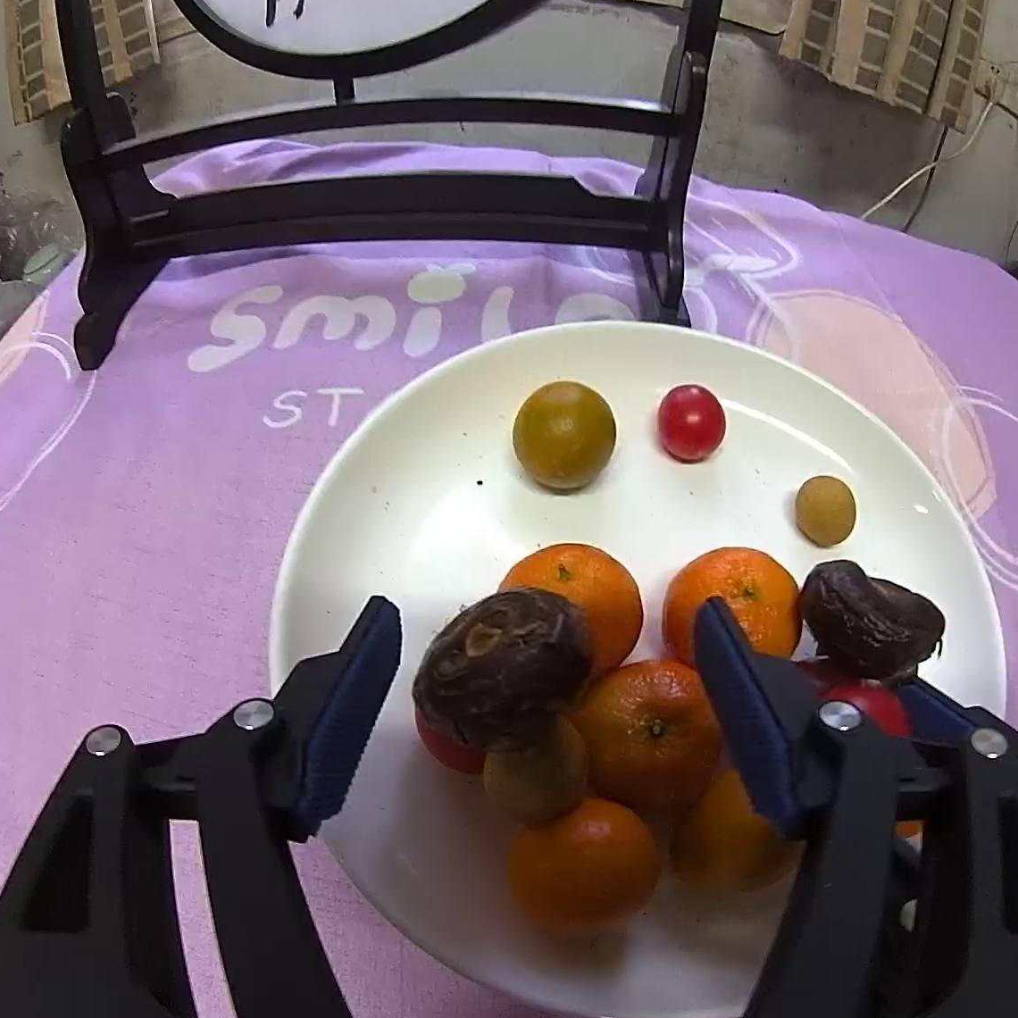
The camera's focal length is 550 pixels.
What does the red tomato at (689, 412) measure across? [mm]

28 millimetres.

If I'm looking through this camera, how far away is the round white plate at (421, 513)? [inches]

7.6 inches.

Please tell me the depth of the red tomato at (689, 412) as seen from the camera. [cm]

21.0 centimetres.

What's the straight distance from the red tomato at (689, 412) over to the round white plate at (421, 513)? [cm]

10.9 centimetres.

